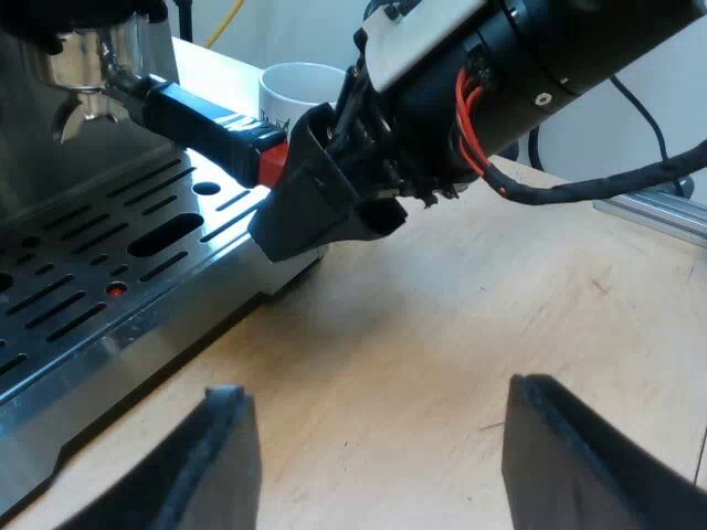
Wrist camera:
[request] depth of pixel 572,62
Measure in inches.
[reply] 8.7
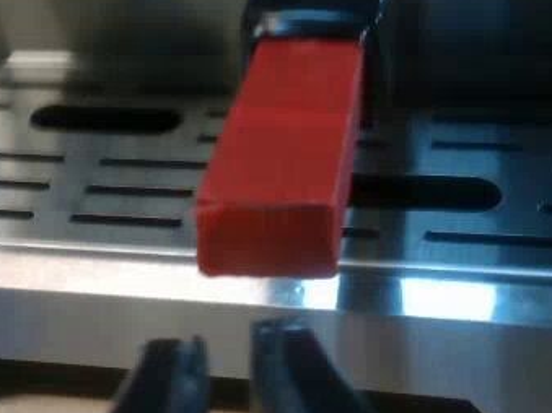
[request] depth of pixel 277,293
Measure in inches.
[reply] 11.1
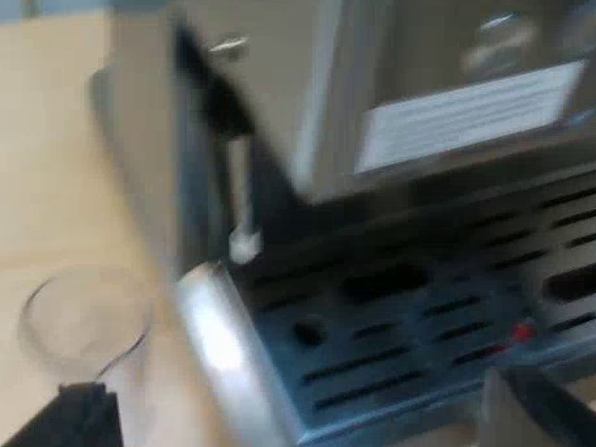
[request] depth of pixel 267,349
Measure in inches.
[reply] 15.7
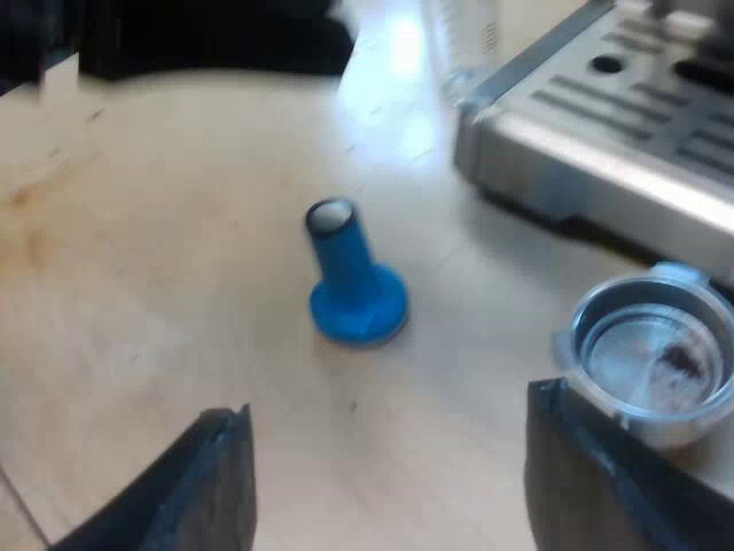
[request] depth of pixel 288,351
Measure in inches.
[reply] 14.0
